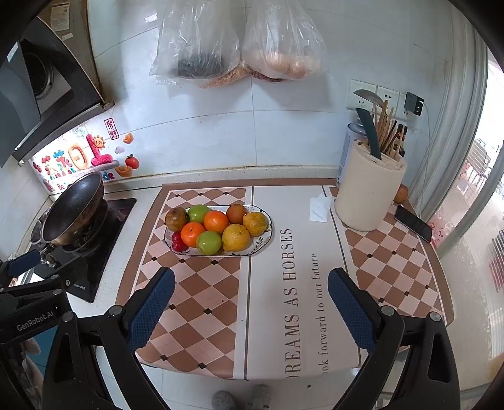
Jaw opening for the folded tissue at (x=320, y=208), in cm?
5.8 centimeters
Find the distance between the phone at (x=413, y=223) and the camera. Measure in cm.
45.1 centimeters
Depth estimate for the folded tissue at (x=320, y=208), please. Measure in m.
0.504 meters
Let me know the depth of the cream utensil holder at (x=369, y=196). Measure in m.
0.387 meters
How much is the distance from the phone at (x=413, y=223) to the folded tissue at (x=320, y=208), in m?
0.326 meters
